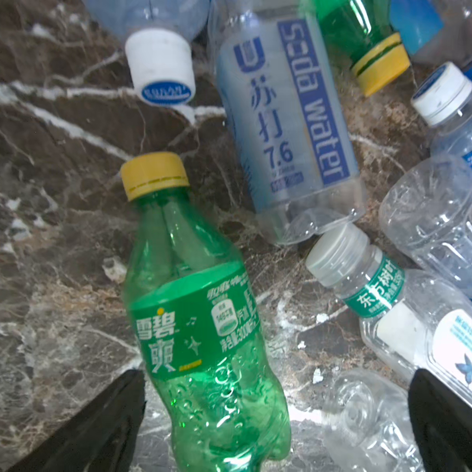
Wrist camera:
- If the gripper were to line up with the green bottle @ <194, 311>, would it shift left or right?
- Left.
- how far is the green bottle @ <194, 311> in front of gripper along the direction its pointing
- 2.7 centimeters.
